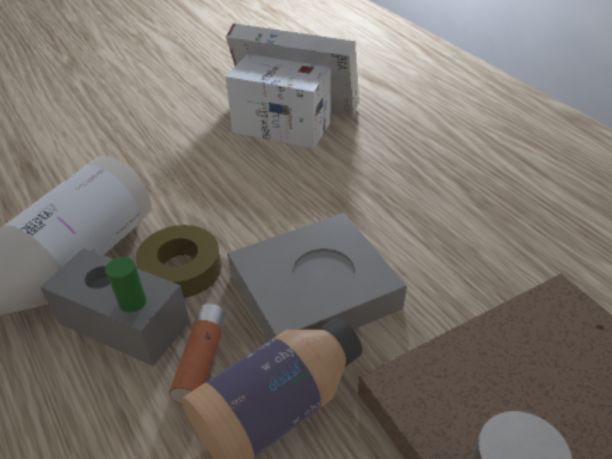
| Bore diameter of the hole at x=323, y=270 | 46 mm |
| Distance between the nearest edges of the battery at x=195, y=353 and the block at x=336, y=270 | 19 mm |
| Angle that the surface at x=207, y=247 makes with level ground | 0° |
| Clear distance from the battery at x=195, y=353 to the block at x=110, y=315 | 8 mm |
